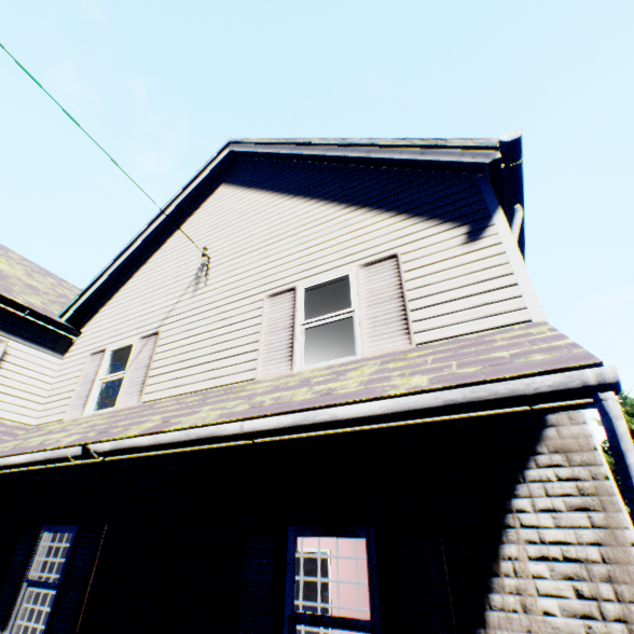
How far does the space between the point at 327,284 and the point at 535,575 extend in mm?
4275

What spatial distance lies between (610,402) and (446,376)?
103 cm

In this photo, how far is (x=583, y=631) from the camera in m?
2.58

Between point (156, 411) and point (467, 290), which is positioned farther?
point (156, 411)

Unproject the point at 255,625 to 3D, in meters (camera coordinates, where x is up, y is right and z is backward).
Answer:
(-3.26, -0.66, -3.57)

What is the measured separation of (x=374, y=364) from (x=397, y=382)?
89 centimetres

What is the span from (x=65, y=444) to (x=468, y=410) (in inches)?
204

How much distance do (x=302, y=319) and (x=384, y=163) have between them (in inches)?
127

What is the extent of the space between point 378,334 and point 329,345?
14.6ft

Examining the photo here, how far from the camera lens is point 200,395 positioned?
5385 mm

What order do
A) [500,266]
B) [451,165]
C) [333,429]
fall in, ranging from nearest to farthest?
1. [333,429]
2. [500,266]
3. [451,165]

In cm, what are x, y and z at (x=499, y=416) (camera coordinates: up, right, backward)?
(-74, 135, -258)

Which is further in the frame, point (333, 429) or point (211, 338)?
point (211, 338)

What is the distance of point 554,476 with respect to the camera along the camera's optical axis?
3.10m

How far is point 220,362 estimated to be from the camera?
5.81 meters

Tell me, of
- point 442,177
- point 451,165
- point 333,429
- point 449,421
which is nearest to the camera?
point 449,421

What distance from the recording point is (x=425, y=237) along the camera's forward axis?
5.08 meters

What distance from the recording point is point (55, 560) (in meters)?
7.39

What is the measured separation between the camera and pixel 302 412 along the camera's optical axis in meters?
3.16

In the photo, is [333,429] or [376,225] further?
[376,225]

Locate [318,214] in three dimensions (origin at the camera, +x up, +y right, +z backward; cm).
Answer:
(194, 2, -654)

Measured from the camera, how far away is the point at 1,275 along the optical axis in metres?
8.84

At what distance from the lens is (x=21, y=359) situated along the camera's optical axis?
306 inches
